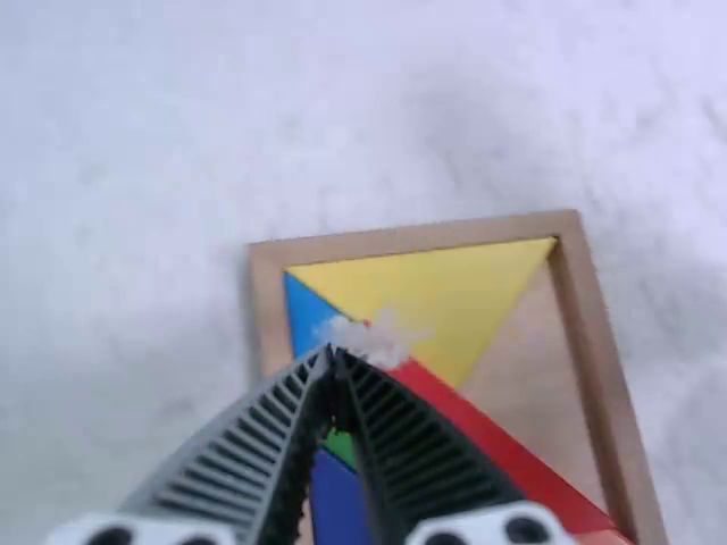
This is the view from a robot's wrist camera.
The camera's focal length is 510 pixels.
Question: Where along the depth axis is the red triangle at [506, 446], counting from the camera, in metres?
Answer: 0.163

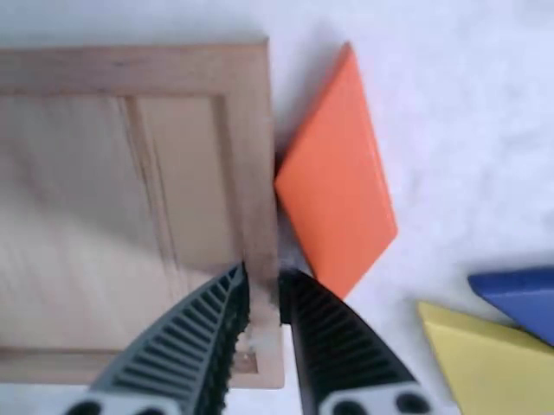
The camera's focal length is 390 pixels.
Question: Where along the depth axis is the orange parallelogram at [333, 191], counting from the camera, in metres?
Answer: 0.092

